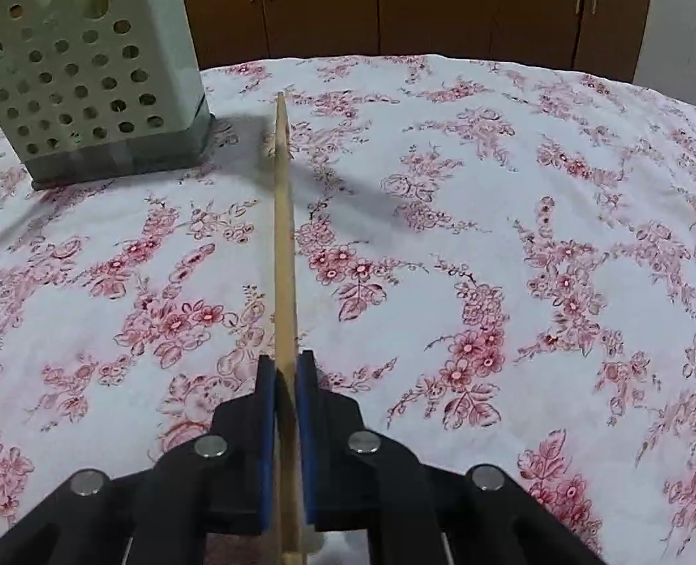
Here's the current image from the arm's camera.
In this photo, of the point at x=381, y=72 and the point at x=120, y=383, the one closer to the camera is the point at x=120, y=383.
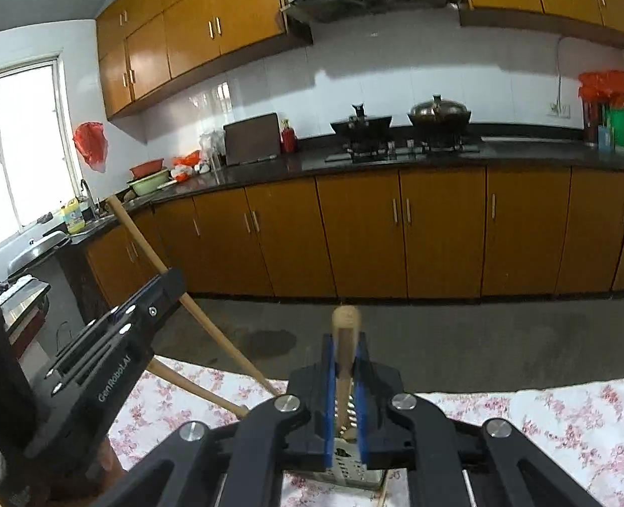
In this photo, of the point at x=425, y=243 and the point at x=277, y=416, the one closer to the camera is the point at x=277, y=416.
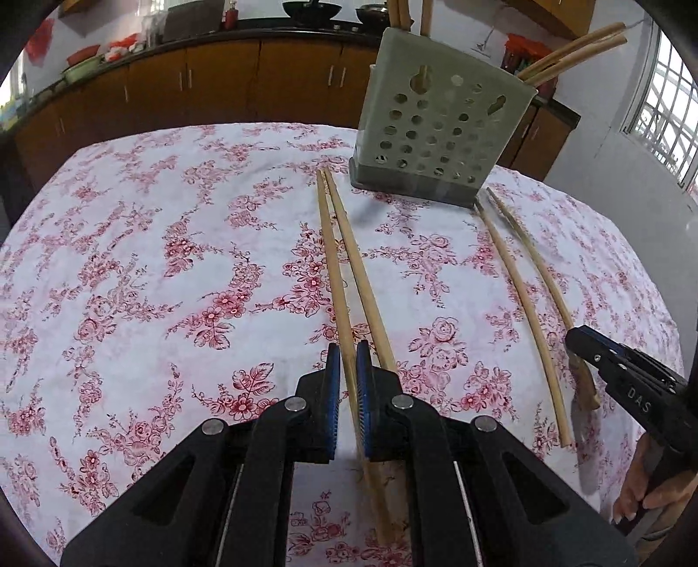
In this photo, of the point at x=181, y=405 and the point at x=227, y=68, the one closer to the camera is the point at x=181, y=405.
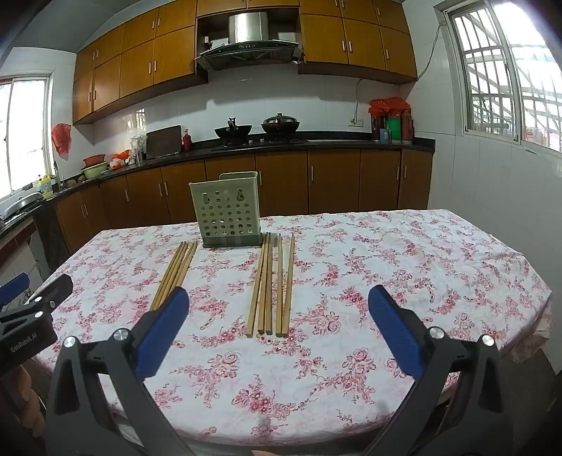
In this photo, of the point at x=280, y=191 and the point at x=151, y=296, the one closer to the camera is the point at x=151, y=296.
